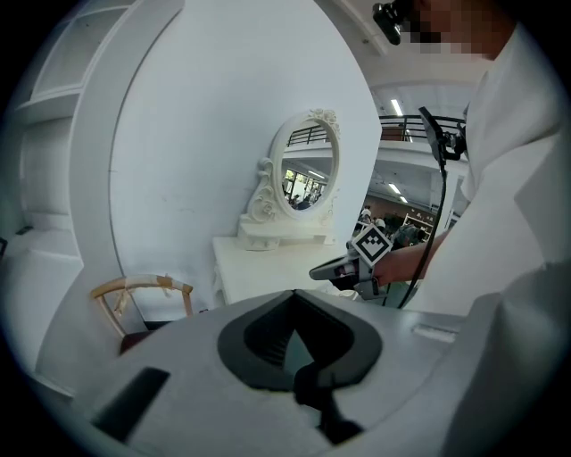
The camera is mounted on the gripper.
If you measured straight from the spot at 255,229 to the spot at 217,260 with a ruler, what would you get (centimeters)? 22.3
Give me the direct distance from the spot at 287,139 to the spot at 353,145. Use centimeters. 68.2
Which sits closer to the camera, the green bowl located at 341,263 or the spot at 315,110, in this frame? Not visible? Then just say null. null
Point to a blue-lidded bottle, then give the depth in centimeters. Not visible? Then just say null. null
Give the depth of the table located at 260,269 relative to the camera. Use centimeters. Not visible? Then just say null. 51.4
